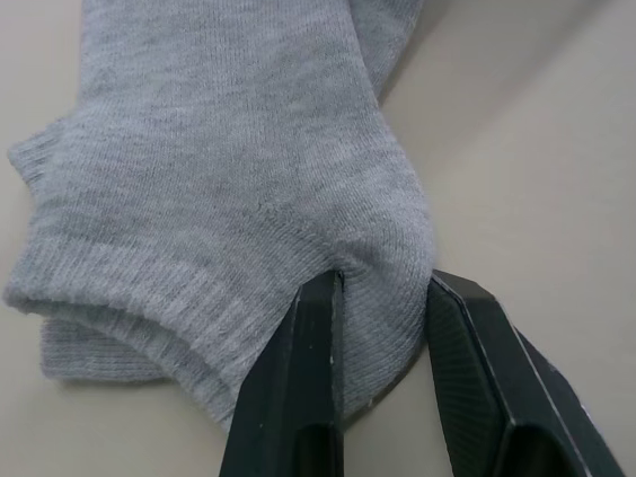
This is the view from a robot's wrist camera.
Question: Tell me if pixel [441, 438] is farther away than pixel [506, 97]. Return a boolean.
Answer: False

Question: What's the camera depth reading for pixel [179, 67] (centimetres)? Just the number.
Answer: 12.4

Question: So how far away from us is pixel [320, 25] in this picture (centimetres)? Just the number.
Answer: 11.2

Question: At what distance from the camera does pixel [478, 158] appear (centimetres)? Just the number.
Answer: 11.5

